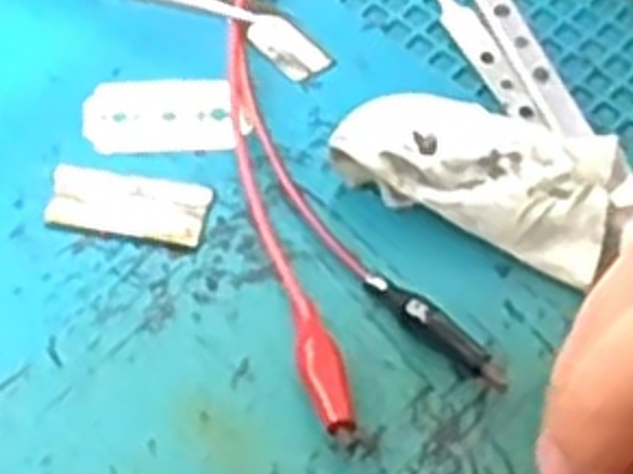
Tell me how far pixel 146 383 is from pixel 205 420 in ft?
0.052

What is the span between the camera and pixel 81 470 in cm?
29.1

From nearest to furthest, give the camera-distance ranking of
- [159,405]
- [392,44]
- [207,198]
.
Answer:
[159,405]
[207,198]
[392,44]

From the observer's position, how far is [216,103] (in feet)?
1.152

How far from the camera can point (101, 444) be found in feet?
0.967

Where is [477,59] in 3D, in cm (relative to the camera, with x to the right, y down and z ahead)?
(4.2, -4.7, 36.8)

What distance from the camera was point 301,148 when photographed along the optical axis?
34.5 cm

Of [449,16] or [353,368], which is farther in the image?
[449,16]

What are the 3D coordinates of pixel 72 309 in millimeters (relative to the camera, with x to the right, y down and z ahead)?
(-56, 17, 313)

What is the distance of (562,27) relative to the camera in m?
0.379

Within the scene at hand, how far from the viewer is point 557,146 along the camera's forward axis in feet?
1.090

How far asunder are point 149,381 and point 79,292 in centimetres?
2.9

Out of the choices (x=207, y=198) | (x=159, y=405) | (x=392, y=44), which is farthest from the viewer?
(x=392, y=44)

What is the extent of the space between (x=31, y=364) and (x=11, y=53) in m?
0.096

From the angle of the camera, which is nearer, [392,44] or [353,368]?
[353,368]

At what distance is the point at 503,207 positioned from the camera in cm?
32.6

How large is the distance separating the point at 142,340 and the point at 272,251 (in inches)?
1.52

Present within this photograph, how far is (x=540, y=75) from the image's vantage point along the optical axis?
0.345 meters

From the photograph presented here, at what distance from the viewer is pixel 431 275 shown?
0.327 meters

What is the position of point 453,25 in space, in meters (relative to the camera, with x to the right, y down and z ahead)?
(0.036, -0.057, 0.373)

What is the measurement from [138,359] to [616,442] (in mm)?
115
